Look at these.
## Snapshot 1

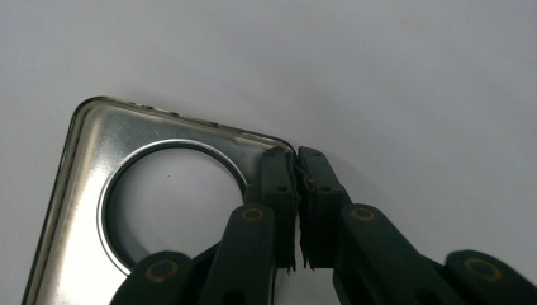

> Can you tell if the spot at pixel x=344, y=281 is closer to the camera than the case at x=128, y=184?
Yes.
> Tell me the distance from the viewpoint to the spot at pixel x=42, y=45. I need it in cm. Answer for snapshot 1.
Roughly 10.9 centimeters.
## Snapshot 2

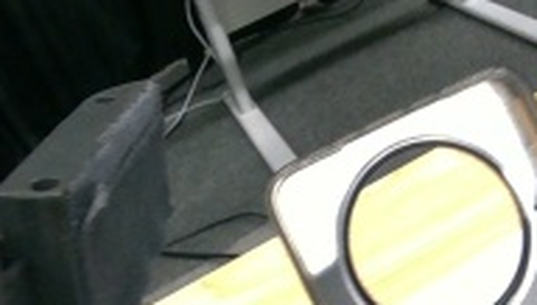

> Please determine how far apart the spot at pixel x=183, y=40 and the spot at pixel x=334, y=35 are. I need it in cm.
Roughly 48.1 centimeters.
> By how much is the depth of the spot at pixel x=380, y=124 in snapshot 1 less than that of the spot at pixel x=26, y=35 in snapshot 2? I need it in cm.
161.6 centimeters.
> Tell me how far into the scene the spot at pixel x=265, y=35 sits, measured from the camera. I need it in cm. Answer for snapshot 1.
Roughly 11.4 centimeters.
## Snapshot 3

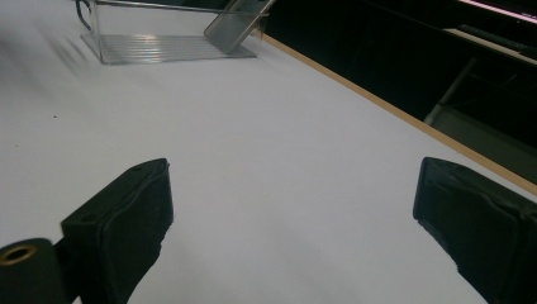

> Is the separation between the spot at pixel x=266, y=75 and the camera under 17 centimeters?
No.
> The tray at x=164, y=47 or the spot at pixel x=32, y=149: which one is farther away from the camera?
The tray at x=164, y=47.
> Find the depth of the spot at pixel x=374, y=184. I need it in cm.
Roughly 28.2 centimeters.
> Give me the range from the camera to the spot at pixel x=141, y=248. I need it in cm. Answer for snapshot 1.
Roughly 10.9 centimeters.
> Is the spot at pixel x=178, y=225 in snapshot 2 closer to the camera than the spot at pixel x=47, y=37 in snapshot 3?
No.
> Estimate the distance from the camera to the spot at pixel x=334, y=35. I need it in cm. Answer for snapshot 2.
Roughly 190.0 centimeters.
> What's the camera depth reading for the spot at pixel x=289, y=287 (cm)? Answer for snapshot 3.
Roughly 17.2 centimeters.
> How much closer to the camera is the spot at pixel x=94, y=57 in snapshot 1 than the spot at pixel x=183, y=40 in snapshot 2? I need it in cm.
185.1 centimeters.
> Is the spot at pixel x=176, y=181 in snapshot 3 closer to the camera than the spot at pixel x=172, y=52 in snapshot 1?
No.
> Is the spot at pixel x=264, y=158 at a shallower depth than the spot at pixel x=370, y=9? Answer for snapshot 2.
Yes.
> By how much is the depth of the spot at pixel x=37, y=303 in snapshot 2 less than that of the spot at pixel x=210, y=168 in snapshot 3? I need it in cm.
15.7 centimeters.
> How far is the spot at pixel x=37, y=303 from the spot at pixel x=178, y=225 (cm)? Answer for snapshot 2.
Roughly 140.0 centimeters.
